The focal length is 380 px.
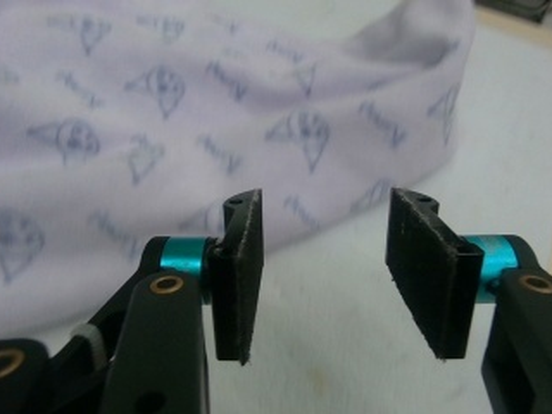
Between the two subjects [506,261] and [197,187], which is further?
[197,187]

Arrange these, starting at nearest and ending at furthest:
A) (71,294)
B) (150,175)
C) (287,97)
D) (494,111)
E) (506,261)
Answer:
1. (506,261)
2. (71,294)
3. (150,175)
4. (287,97)
5. (494,111)

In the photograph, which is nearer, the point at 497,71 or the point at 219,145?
the point at 219,145

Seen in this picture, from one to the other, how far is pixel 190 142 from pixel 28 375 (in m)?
0.139

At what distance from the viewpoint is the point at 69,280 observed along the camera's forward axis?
0.134 m

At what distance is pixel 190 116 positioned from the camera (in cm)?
19.6

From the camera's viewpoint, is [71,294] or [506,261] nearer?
[506,261]

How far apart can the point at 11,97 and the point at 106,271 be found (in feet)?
0.331

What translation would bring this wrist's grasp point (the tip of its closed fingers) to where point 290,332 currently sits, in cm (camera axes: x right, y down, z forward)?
(-0.6, 4.5, 4.3)

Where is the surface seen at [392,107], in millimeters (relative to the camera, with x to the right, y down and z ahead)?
(60, -51, 189)

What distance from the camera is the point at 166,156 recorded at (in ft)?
0.556

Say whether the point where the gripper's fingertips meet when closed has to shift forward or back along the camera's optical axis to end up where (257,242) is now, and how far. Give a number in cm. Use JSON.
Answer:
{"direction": "back", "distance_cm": 1.9}

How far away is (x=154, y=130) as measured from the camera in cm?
18.7

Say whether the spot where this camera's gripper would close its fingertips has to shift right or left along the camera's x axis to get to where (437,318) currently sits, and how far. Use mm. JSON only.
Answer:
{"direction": "right", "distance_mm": 21}

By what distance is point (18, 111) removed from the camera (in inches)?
6.83

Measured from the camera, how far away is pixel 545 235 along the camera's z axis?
0.612ft

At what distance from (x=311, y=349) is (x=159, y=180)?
95 millimetres

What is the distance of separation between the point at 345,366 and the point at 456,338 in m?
0.083

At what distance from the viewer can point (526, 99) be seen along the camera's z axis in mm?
248

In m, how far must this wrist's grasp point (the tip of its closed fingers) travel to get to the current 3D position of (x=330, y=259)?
0.066

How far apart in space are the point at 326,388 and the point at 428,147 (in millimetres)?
136

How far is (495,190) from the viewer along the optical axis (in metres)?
0.202

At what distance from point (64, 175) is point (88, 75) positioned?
0.077 m

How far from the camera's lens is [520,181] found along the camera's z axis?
0.206m

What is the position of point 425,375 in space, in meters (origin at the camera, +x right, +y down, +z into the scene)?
(0.059, 0.067, 0.147)

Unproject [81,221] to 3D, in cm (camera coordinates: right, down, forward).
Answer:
(-7.2, 0.5, 14.2)

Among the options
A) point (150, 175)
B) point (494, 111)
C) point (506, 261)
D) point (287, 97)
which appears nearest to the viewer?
point (506, 261)
